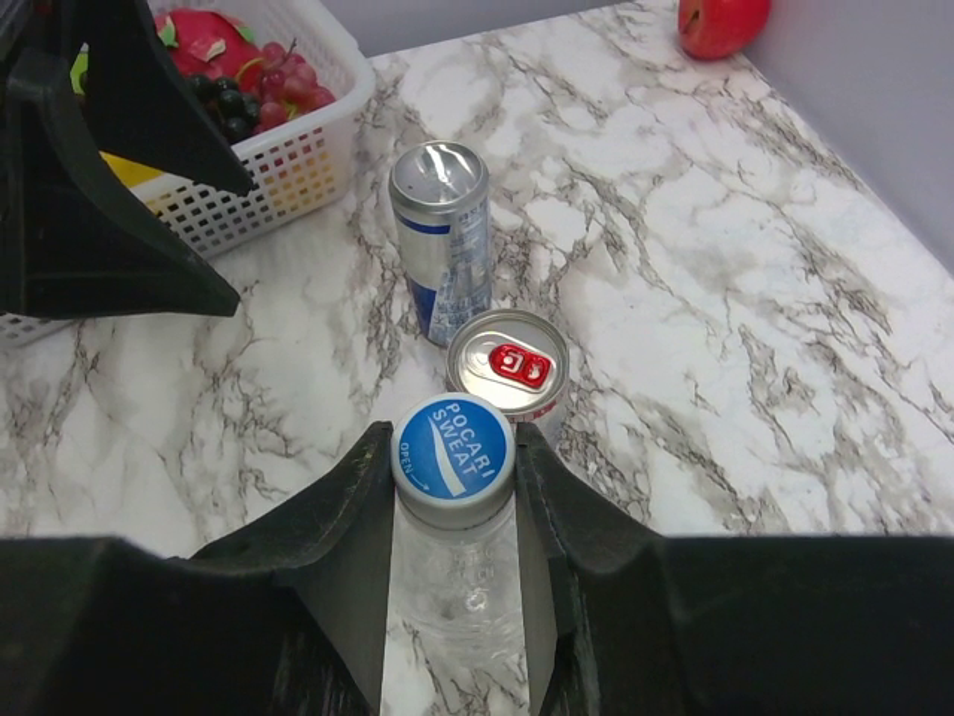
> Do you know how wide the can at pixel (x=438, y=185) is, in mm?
Approx. 49 mm.
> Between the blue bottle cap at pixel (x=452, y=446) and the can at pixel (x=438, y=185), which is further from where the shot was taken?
The can.
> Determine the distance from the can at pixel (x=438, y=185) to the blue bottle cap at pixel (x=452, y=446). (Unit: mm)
Approx. 190 mm.
